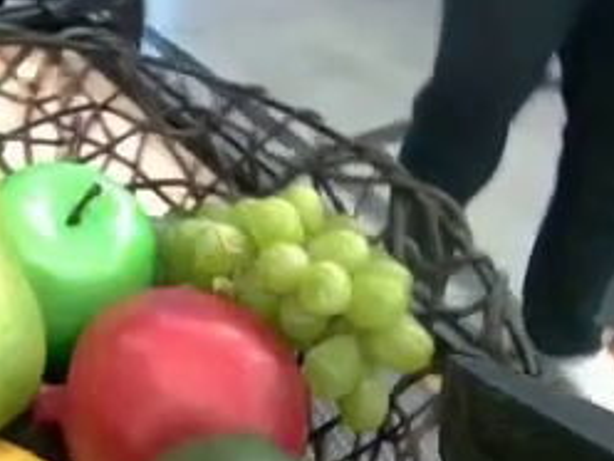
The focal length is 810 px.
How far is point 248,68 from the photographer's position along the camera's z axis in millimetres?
2407

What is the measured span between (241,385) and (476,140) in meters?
1.068

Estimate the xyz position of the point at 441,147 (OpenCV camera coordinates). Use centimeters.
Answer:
(19.0, -12.2, 128.5)

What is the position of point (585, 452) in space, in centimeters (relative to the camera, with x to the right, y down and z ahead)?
(2.6, 2.2, 8.6)

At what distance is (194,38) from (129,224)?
229.8cm

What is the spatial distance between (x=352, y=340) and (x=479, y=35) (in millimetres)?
964

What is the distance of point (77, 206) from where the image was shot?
0.955 feet

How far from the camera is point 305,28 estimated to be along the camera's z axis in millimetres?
2694

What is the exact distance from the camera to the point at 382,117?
2326 millimetres

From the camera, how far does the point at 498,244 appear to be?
197.2cm

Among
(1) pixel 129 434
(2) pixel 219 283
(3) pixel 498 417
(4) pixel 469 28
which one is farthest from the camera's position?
(4) pixel 469 28

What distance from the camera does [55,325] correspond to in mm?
282

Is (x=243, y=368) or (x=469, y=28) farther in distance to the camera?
(x=469, y=28)

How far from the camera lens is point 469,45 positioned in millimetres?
1181

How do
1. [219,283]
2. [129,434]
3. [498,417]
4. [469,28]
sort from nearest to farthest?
[498,417] → [129,434] → [219,283] → [469,28]

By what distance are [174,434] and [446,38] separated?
1053 millimetres

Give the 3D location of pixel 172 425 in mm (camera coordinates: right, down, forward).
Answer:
(-39, 57, 233)

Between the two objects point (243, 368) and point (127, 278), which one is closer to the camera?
point (243, 368)

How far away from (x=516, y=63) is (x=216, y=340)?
3.322ft

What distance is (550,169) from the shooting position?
229.6 centimetres

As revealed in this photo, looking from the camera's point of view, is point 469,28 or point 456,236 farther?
point 469,28

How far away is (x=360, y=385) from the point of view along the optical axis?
0.273 metres

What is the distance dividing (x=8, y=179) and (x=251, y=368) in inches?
4.80
